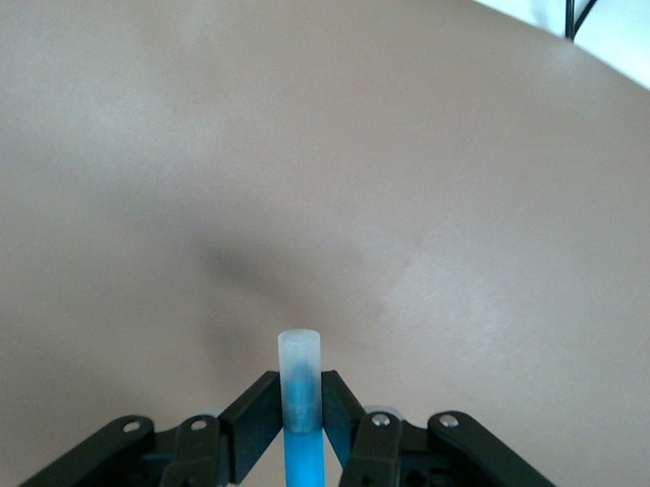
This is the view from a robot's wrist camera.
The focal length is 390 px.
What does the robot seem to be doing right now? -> It seems to be holding an object upright between its gripper fingers.
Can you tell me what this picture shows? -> A black two-fingered gripper holds a blue object with a frosty translucent top above a plain beige surface, with dark cables against a bright area in the top right corner.
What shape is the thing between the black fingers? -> It looks like a slim upright cylinder.
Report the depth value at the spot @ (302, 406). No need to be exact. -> Looks like 14 cm.
